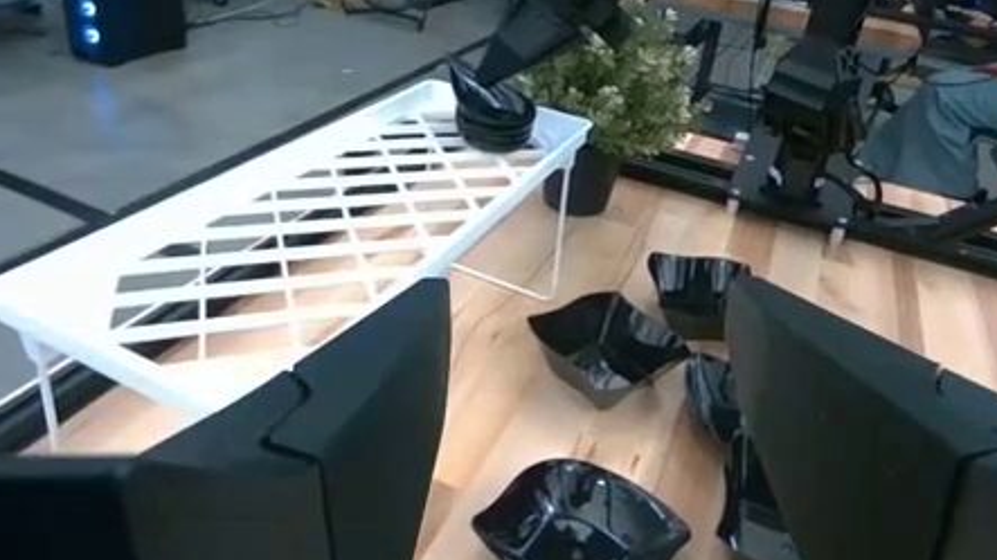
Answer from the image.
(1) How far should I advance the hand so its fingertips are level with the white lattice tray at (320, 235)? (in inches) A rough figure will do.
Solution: Around 9 inches to go.
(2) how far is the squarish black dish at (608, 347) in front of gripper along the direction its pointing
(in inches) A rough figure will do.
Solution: 13 inches along the approach axis.
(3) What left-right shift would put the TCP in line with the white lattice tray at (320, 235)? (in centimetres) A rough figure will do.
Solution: Approximately 11 centimetres left.
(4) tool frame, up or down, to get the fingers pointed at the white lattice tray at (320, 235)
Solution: It's down in the gripper's frame.
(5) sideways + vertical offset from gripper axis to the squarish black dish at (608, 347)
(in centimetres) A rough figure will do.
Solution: Go 4 centimetres right and 22 centimetres down.
